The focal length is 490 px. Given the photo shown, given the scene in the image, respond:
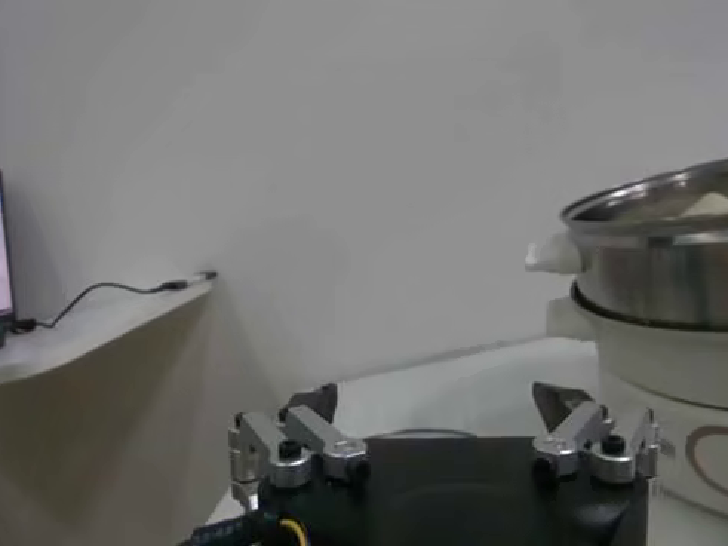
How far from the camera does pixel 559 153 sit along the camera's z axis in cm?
67.6

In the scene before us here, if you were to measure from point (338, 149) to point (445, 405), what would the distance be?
15.48 inches

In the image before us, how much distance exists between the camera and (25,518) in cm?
96.0

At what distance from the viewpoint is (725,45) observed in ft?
2.007

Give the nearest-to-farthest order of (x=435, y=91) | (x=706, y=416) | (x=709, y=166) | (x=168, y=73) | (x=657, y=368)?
(x=706, y=416) → (x=657, y=368) → (x=709, y=166) → (x=435, y=91) → (x=168, y=73)

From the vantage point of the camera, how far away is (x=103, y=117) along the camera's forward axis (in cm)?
77.6

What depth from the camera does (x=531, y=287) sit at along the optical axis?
72.2cm

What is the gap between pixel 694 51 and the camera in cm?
62.0

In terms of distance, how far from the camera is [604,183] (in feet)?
2.211

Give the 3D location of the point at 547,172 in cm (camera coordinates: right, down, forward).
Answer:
(26.5, -14.4, 68.4)

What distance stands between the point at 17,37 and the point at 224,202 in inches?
15.09

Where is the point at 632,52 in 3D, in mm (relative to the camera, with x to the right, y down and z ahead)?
(364, -299, 634)

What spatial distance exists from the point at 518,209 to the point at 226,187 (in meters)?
0.441

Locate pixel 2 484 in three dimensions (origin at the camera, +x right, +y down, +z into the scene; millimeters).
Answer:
(-664, 389, 950)

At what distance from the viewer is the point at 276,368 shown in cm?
81.8

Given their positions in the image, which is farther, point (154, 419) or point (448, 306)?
point (154, 419)

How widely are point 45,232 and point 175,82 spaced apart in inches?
13.03

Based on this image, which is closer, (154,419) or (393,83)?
(393,83)

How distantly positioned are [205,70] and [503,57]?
1.404 feet

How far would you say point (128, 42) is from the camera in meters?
0.746

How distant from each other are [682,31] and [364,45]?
431 millimetres

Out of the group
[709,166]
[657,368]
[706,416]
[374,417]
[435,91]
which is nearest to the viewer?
[706,416]
